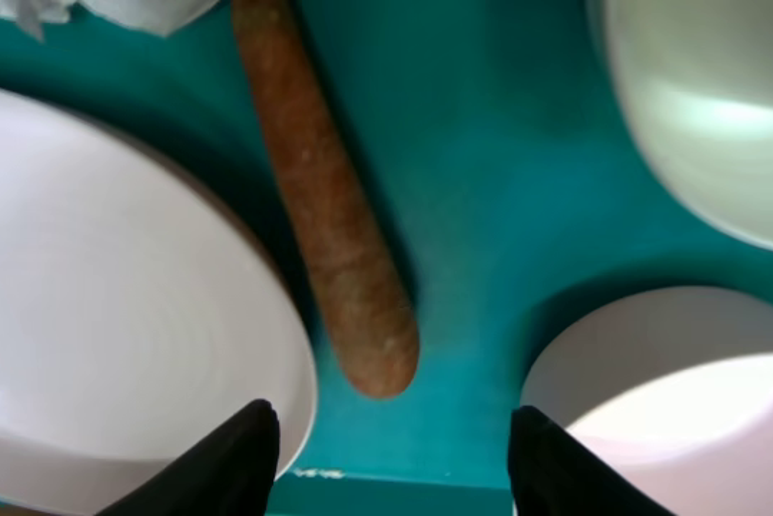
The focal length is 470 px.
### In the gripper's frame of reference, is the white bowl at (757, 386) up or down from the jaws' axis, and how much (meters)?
0.045m down

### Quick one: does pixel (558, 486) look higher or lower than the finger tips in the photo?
lower

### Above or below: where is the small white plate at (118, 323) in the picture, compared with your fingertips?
above

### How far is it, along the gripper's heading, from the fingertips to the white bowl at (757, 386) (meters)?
0.062m

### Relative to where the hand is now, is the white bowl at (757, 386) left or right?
right

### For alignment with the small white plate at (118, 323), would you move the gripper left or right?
left

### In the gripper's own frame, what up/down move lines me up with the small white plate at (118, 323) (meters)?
0.022m down

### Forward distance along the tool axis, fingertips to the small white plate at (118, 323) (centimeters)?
6.9cm

